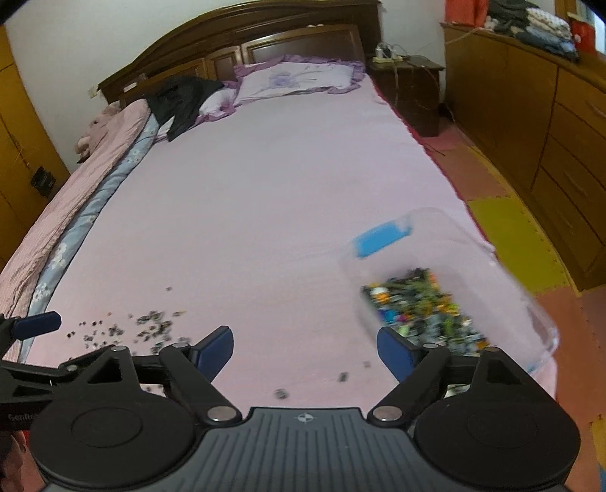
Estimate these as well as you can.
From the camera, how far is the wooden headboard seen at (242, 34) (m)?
1.418 metres.

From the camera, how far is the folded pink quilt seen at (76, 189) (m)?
0.960 metres.

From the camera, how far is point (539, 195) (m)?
1.019 metres.

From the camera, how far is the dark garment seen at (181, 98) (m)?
1.384 metres.

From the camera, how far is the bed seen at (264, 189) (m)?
0.779 metres.

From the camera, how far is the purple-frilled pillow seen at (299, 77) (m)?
1.430 metres.

